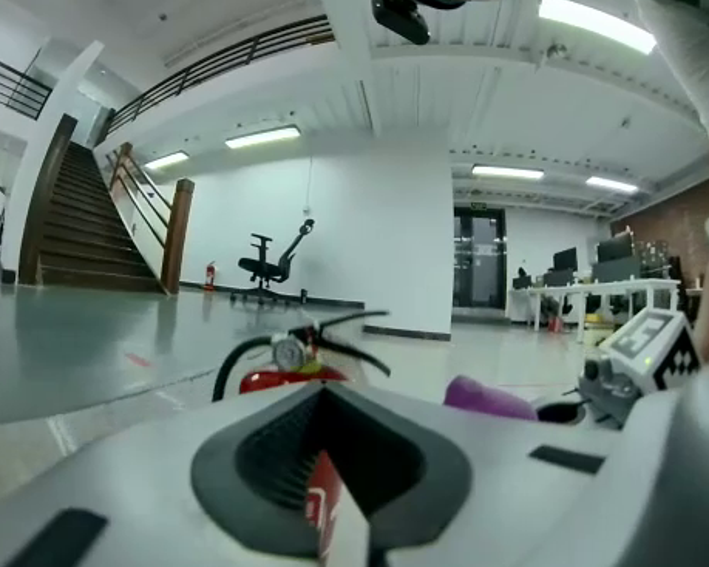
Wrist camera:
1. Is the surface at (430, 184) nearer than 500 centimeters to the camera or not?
yes
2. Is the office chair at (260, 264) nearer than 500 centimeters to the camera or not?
yes
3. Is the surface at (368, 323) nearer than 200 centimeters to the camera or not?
no
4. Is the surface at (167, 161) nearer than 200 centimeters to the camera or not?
no
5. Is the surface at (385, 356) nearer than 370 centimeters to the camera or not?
yes
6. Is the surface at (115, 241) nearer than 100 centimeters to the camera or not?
no
